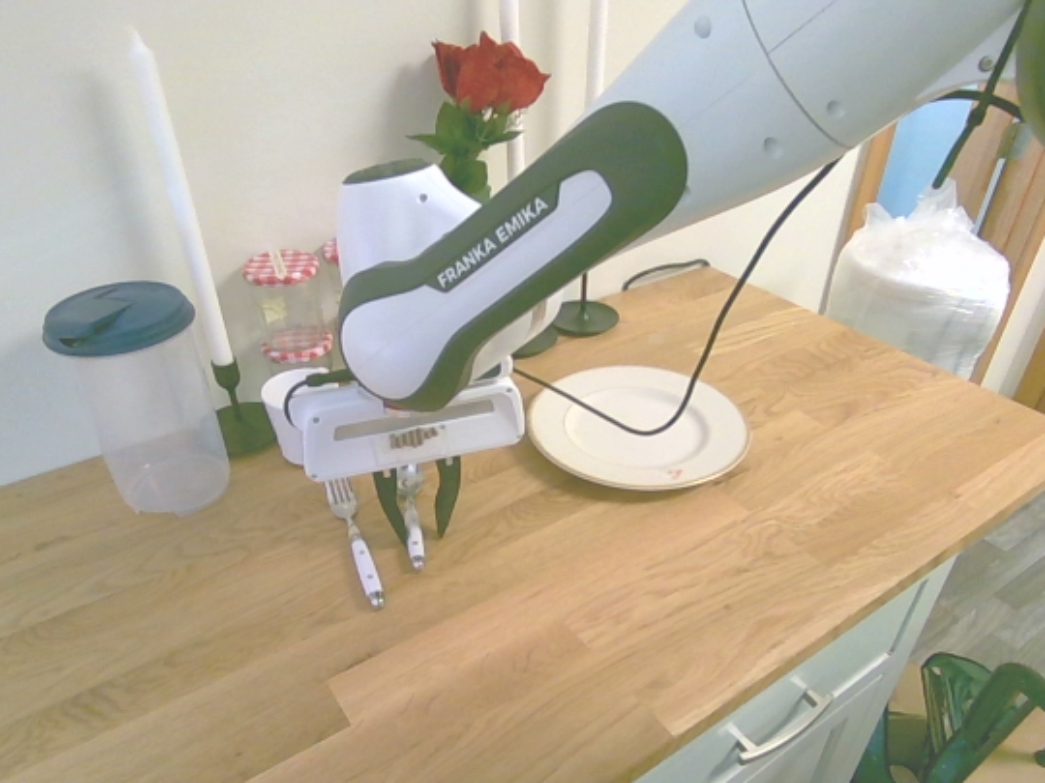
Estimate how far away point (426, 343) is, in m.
0.454
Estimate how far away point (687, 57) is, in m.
0.357
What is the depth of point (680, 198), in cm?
37.4
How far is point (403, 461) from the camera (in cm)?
67.8
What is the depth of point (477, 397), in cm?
66.2
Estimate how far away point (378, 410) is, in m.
0.644
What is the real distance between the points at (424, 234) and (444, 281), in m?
0.131
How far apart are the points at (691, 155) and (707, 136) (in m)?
0.011
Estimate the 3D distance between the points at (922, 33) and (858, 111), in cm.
3.8
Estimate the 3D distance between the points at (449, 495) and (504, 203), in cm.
36.8
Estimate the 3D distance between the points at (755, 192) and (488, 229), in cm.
13.9
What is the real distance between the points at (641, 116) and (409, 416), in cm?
35.6
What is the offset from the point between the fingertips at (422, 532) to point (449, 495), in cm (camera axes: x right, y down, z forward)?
2.9, -3.7, -2.9
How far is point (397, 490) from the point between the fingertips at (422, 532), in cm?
6.9
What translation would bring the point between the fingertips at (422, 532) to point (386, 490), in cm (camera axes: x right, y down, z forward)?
-2.8, -4.4, -5.4
